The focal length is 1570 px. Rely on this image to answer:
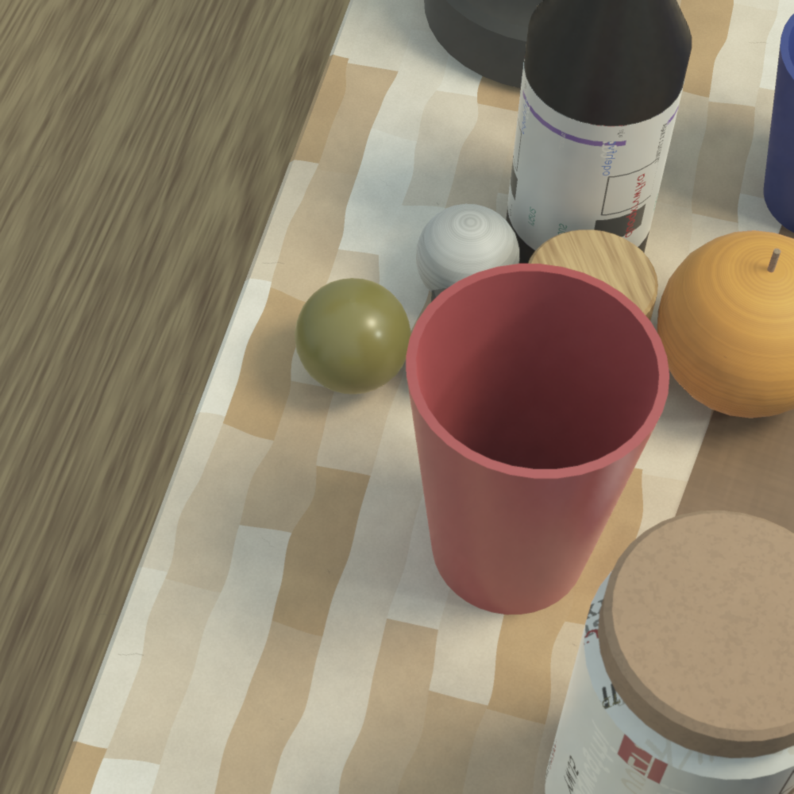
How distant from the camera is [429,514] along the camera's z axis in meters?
0.519

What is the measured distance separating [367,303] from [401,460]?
5.9cm

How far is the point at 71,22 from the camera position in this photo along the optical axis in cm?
172.9

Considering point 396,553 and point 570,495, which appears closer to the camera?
point 570,495

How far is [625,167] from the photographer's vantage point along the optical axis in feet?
1.858

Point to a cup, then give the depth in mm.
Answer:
[533,406], 535 mm

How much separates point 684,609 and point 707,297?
0.180 meters

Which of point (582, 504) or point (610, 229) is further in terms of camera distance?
point (610, 229)

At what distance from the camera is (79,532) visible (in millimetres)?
1371

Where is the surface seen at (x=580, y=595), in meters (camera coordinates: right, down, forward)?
(0.064, 0.069, 0.547)

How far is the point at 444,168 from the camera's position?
65.7 centimetres

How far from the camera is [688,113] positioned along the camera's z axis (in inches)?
26.68

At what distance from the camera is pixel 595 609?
0.416 meters

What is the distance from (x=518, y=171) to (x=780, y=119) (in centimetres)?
10.3

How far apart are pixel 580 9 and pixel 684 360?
0.420ft

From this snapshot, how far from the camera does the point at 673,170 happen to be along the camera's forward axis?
65.9 centimetres

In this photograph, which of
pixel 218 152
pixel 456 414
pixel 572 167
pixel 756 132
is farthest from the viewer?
pixel 218 152

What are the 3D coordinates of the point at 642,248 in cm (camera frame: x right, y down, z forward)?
(9.7, -5.9, 62.4)
